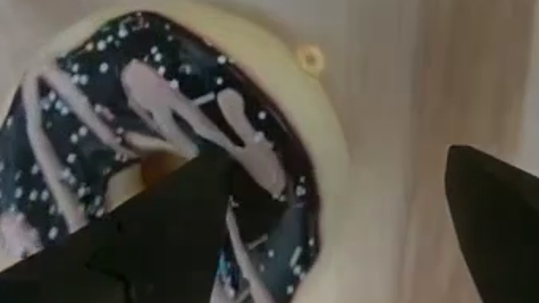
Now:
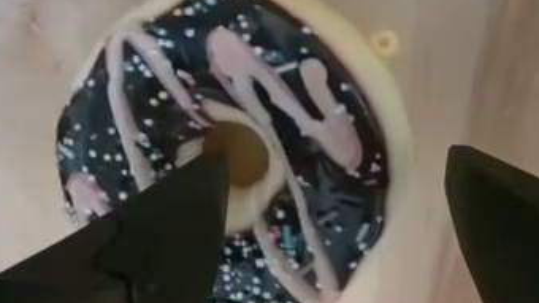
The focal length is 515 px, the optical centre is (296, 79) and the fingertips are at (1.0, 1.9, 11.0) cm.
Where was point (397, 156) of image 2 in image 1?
[327, 175]
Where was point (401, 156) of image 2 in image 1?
[334, 174]
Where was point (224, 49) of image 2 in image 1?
[140, 84]
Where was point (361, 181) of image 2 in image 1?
[287, 205]
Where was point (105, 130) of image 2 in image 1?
[29, 168]
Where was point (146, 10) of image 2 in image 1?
[61, 43]
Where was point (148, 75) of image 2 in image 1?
[65, 112]
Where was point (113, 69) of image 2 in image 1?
[30, 107]
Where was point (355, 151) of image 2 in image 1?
[278, 176]
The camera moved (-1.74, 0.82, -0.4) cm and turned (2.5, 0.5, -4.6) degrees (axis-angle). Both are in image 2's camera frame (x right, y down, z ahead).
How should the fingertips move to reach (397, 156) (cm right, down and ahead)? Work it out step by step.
Same point in image 1: (327, 175)
Lens distortion: small
With the camera's turn undone = (327, 175) rotated by (-2.5, -0.5, 4.6) degrees = (314, 200)
Disparity in x = 314 - 397 = -83 px
Pixels from centre = 314 - 296 = 18 px
Depth = (focal length · move right - pixels from centre · move ahead) / disparity = (515 · (-1.74) - 18 · (-0.4)) / (-83) = (-896.1 - (-7.2)) / (-83) = -888.9 / (-83) = 10.7 cm
Right of the camera = (x - centre x) · depth / focal length = (397 - 296) · 10.7 / 515 = 2.1 cm
Down from the camera = (y - centre y) · depth / focal length = (156 - 79) · 10.7 / 515 = 1.6 cm
Offset = (right, down, depth) - fingertips = (2.1, 1.6, 10.7) - (1.0, 1.9, 11.0) = (1.1, -0.3, -0.3) cm
Between the fingers? yes
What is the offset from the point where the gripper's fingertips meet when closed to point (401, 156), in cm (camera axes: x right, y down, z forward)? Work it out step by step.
Same point in image 1: (334, 174)
Lens distortion: small
With the camera's turn undone = (334, 174) rotated by (-2.5, -0.5, 4.6) degrees = (321, 200)
Disparity in x = 321 - 401 = -80 px
Pixels from centre = 321 - 296 = 25 px
Depth = (focal length · move right - pixels from centre · move ahead) / disparity = (515 · (-1.74) - 25 · (-0.4)) / (-80) = (-896.1 - (-10)) / (-80) = -886.1 / (-80) = 11.1 cm
Right of the camera = (x - centre x) · depth / focal length = (401 - 296) · 11.1 / 515 = 2.3 cm
Down from the camera = (y - centre y) · depth / focal length = (156 - 79) · 11.1 / 515 = 1.7 cm
Offset = (right, down, depth) - fingertips = (2.3, 1.7, 11.1) - (1.0, 1.9, 11.0) = (1.3, -0.2, 0.1) cm
Between the fingers? yes
